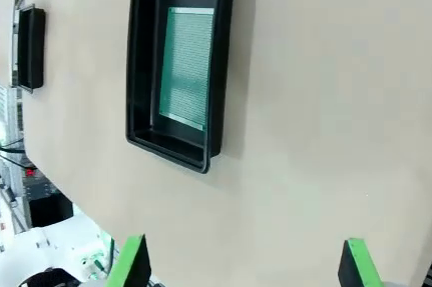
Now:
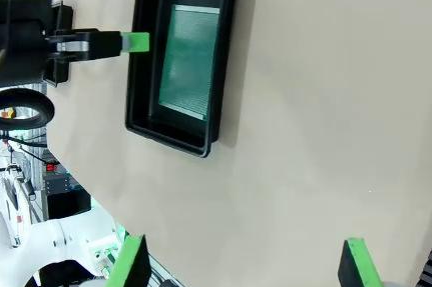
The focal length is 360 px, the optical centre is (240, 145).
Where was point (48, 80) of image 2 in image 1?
[23, 86]
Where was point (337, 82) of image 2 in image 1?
[329, 84]
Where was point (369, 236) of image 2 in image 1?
[369, 236]
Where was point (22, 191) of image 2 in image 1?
[3, 198]
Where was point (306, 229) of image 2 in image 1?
[302, 234]
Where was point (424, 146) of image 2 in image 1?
[423, 148]
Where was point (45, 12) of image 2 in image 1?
moved
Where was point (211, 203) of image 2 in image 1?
[201, 210]
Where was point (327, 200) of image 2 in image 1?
[323, 205]
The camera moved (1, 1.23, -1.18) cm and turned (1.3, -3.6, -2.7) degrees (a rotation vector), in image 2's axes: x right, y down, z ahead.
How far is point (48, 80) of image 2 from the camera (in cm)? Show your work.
Same point in image 1: (23, 86)
Lens distortion: too large to triangulate
Depth ≈ 76.7 cm
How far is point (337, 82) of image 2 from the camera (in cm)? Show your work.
Same point in image 1: (329, 84)
Lens distortion: small
Corrected for the turn = (329, 84) rotated by (-1.3, 3.6, 2.7) degrees = (356, 96)
Parallax in x = 356 − 337 = 19 px
Pixels from centre = 356 − 240 = 116 px
Depth = (focal length × move right − pixels from centre × move ahead) ÷ parallax = (360 × 1 − 116 × (-1.18)) ÷ 19 = (360 − (-136.88)) ÷ 19 = 496.88 ÷ 19 = 26.2 cm
